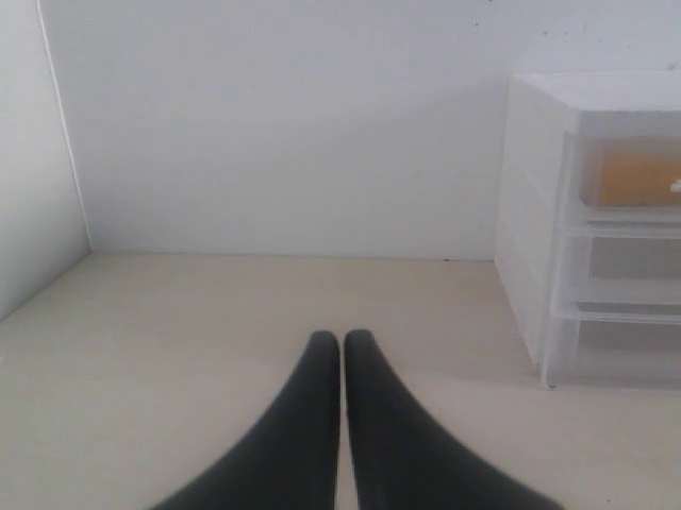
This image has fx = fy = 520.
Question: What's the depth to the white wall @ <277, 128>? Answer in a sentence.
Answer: From the lens, the white wall @ <277, 128> is about 0.643 meters away.

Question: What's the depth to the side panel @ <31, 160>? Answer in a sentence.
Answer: From the lens, the side panel @ <31, 160> is about 0.631 meters away.

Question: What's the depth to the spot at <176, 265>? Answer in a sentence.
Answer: From the lens, the spot at <176, 265> is about 0.704 meters away.

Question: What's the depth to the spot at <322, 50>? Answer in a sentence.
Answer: From the lens, the spot at <322, 50> is about 0.602 meters away.

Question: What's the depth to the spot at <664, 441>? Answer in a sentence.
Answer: From the lens, the spot at <664, 441> is about 0.388 meters away.

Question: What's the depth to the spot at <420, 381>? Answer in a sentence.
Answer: From the lens, the spot at <420, 381> is about 0.459 meters away.

